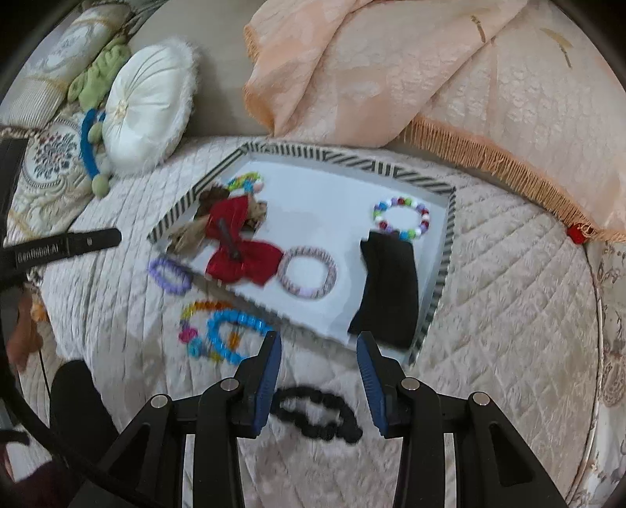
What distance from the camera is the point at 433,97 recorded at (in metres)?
0.24

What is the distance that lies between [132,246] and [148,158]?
0.838 feet

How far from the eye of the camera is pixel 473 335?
0.19 meters

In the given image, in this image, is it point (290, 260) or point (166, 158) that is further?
point (166, 158)

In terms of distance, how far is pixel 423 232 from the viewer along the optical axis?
252mm

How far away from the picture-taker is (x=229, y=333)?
21.4 centimetres

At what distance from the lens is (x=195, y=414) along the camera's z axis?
0.204 feet

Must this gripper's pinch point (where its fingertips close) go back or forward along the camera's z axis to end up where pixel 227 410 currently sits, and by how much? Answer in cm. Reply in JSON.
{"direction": "back", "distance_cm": 6.6}

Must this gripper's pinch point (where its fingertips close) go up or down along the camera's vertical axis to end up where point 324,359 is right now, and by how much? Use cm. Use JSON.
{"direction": "down", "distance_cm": 3.3}

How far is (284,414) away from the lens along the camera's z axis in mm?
170

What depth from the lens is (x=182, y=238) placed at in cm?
25.0

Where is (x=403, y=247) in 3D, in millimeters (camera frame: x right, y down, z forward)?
(83, -28, 213)

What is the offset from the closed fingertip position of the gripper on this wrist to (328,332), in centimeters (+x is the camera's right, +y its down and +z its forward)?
(1.0, 1.2, 7.8)

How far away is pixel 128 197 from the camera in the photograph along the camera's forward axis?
39.6 centimetres

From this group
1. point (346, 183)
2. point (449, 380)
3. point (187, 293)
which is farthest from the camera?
point (346, 183)

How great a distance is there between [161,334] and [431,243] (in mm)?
313

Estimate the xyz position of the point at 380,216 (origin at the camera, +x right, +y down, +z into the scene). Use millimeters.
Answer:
(75, -70, 264)

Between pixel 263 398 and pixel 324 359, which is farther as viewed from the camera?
pixel 324 359

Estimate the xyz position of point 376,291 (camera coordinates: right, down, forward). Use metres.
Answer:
(0.050, 0.012, 0.191)

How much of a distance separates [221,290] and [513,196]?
45.5 centimetres

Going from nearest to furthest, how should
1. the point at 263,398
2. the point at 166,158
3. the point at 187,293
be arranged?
the point at 263,398, the point at 187,293, the point at 166,158

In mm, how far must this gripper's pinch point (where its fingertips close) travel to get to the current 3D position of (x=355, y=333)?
61

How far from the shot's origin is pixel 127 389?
0.18 meters

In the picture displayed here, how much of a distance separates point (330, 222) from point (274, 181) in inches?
4.73

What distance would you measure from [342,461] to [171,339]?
0.20 meters

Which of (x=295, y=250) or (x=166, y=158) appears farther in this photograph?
(x=166, y=158)

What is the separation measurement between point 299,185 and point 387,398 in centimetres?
30.0
